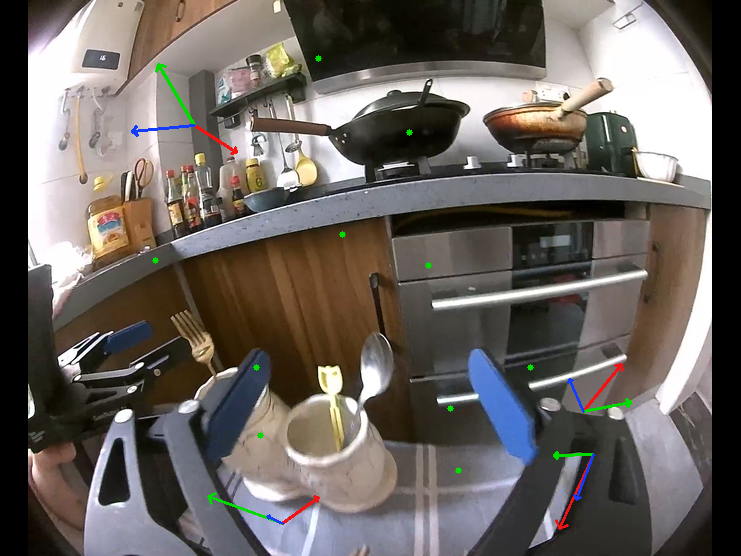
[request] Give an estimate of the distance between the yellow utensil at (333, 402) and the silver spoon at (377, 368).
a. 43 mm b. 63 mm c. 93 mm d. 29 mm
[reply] b.
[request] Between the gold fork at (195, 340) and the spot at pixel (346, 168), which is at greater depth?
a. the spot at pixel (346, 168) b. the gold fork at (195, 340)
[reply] a.
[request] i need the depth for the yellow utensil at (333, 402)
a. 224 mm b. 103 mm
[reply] a.
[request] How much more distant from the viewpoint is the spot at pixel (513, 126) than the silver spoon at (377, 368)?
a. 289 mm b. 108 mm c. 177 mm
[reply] a.
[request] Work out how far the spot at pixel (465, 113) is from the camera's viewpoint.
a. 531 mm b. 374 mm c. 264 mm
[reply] a.
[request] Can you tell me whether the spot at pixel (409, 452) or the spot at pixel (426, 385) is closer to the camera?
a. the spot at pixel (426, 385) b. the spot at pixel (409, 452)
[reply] b.
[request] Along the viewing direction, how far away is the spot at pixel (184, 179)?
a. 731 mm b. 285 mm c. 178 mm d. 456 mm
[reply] a.
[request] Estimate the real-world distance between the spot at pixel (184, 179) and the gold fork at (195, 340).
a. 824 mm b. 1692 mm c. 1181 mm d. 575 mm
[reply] a.
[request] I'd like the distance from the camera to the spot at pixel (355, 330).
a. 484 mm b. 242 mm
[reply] a.
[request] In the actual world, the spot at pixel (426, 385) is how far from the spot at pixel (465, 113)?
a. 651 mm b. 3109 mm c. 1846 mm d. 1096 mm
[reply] a.
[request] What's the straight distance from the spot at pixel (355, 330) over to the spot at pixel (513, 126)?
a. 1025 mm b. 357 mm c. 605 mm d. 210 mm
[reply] c.
